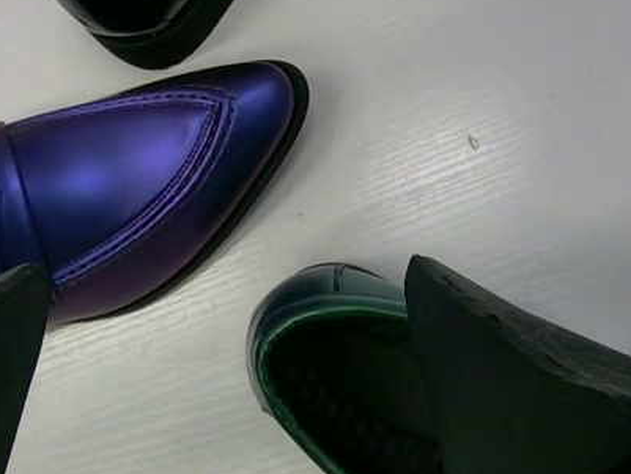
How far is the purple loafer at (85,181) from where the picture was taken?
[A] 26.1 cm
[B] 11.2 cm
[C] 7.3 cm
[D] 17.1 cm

A

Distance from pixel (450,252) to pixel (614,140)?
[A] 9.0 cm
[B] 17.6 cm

A

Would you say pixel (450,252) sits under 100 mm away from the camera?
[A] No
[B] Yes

A

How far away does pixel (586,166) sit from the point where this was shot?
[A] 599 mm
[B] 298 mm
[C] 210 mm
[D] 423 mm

B

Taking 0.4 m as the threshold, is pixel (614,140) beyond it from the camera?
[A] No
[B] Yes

A

